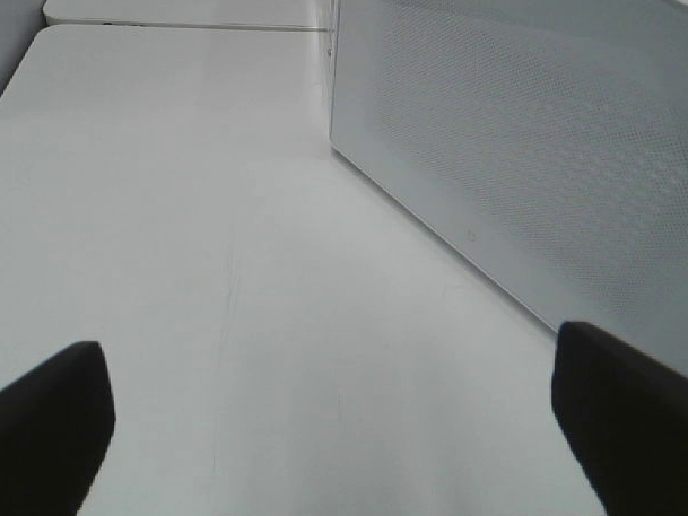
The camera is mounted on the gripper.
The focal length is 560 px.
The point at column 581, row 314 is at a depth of 39.0cm.
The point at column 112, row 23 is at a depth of 67.2cm.
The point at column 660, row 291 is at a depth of 33.1cm.
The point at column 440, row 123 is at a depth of 40.7cm.
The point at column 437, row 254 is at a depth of 47.0cm.
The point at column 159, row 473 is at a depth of 34.8cm.
